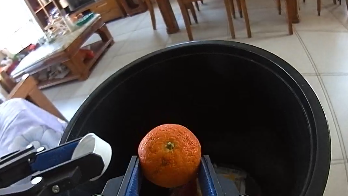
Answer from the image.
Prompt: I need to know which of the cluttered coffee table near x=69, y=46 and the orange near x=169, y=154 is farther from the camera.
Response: the cluttered coffee table

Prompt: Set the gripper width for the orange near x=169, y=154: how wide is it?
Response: ~1.5 inches

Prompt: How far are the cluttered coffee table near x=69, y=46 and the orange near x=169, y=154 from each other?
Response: ~80.6 inches

